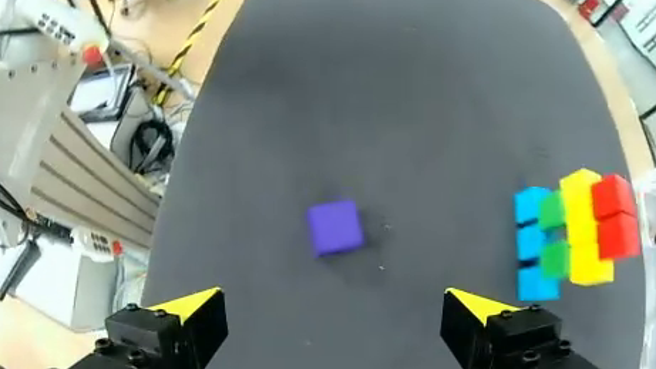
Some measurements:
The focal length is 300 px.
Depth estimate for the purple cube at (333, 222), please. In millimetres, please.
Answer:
190 millimetres
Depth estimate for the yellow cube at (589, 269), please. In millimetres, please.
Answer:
172 millimetres
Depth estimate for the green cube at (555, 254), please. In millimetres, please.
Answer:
208 millimetres
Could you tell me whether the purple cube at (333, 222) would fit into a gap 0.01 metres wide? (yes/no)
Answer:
no
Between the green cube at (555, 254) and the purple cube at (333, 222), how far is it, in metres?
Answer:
0.191 metres
